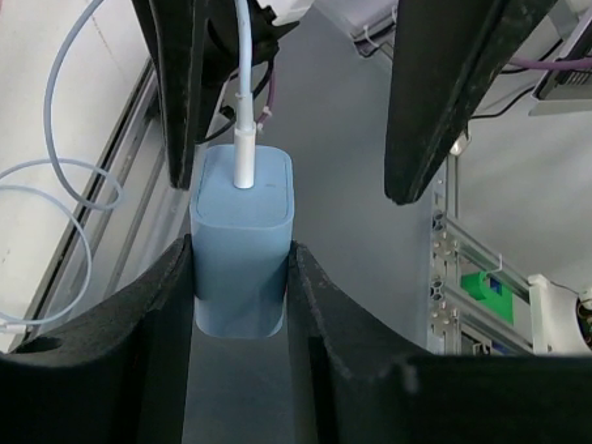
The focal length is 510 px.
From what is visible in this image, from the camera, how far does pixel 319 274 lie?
0.383 feet

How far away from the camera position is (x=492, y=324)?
2.806 ft

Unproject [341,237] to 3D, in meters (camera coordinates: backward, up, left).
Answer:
(-0.687, -0.019, -0.060)

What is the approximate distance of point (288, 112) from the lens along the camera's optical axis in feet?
2.237

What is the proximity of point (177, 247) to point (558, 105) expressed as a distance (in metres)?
0.668

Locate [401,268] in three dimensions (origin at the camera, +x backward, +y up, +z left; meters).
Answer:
(-0.762, -0.067, -0.154)

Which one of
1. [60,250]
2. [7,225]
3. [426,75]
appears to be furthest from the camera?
[60,250]

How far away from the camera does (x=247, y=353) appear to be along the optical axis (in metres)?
0.534

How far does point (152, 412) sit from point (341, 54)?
793 mm

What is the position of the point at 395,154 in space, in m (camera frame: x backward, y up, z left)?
(-0.138, 0.018, -0.027)

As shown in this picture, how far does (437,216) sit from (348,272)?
25.3 cm

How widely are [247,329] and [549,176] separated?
132.0 cm

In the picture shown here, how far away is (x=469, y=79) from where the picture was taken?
0.113 m

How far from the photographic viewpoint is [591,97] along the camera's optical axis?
74.4 centimetres

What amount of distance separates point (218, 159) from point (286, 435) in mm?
461

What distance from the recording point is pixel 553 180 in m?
1.302

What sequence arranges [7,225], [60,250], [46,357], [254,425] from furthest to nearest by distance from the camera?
1. [254,425]
2. [60,250]
3. [7,225]
4. [46,357]

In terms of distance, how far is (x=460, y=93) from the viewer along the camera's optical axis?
115 millimetres

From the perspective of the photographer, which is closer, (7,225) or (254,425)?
(7,225)

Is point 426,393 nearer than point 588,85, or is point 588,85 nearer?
point 426,393

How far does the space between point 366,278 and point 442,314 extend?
16.1 centimetres

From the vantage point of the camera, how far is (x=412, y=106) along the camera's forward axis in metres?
0.131

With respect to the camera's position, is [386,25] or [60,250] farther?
[386,25]
